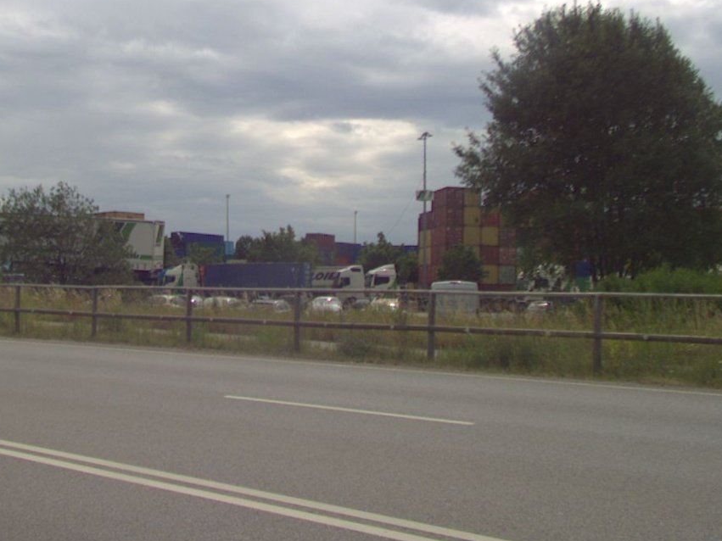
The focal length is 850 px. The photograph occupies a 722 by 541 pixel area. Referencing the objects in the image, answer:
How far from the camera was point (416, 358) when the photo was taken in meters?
14.4

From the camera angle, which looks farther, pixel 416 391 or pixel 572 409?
pixel 416 391

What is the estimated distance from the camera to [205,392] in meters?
10.3

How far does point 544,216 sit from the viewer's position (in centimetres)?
3479

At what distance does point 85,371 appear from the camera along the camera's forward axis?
1226 centimetres

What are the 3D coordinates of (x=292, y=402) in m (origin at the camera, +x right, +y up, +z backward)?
(-0.78, -1.44, -9.54)

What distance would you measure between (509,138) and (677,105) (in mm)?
6046

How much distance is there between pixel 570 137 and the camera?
117 feet

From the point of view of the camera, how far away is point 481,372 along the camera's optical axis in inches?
505

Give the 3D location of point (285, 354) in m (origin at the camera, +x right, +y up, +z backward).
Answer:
(-1.32, -1.41, -14.68)

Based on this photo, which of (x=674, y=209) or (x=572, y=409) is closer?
(x=572, y=409)

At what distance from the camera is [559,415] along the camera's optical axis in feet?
30.2

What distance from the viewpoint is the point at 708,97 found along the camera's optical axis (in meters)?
37.6

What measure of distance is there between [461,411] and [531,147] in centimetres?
2731

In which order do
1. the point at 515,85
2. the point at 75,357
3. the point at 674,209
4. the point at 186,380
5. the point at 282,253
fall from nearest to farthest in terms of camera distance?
the point at 186,380
the point at 75,357
the point at 674,209
the point at 515,85
the point at 282,253

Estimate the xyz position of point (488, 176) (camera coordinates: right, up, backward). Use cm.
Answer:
(528, 398, -3886)

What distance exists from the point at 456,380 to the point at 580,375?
204 cm

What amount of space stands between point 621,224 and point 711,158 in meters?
3.63

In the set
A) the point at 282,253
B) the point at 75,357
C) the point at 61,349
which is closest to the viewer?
the point at 75,357

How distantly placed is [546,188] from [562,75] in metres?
4.40

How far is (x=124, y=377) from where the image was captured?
11.6 metres

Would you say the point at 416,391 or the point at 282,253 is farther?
the point at 282,253

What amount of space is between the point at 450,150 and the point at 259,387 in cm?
2795
